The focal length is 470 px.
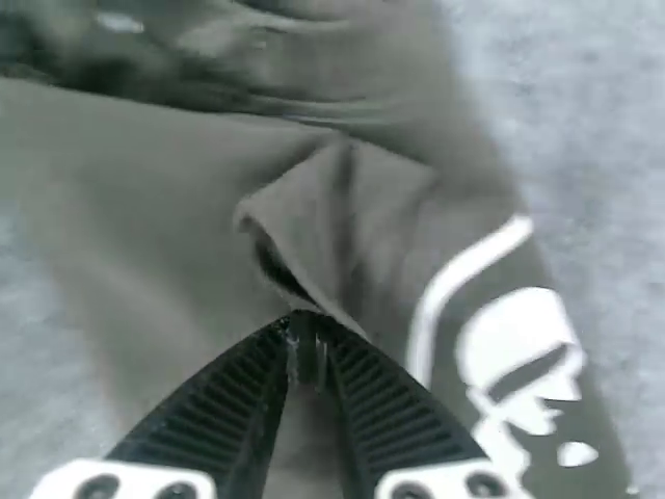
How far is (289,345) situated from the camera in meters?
0.12

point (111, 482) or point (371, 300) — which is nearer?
point (111, 482)

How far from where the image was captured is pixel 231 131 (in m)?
0.12

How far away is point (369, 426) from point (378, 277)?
50 mm

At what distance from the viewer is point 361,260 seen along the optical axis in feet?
0.43

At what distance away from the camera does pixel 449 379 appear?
140 mm

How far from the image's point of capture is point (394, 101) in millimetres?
125

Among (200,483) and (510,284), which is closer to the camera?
(200,483)

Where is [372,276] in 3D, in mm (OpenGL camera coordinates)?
(8, -7, -133)

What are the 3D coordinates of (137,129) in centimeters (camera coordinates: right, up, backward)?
(-5.3, 3.1, -12.1)

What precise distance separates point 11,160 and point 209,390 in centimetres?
7.9

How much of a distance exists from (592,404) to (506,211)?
2.74 inches

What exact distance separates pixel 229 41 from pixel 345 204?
5.0 cm

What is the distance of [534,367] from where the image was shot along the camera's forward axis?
0.14 m

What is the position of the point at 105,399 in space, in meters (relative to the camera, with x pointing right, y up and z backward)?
(-0.073, -0.046, -0.144)

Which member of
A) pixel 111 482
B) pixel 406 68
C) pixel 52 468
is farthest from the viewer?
pixel 52 468

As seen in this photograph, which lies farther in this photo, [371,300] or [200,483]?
[371,300]

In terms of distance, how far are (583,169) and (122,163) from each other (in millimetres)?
128

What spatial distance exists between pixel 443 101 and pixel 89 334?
0.388 ft

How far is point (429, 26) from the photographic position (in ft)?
0.40

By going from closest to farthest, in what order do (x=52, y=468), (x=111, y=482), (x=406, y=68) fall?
(x=111, y=482) → (x=406, y=68) → (x=52, y=468)

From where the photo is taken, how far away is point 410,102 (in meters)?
0.12

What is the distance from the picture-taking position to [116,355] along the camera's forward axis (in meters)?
0.14
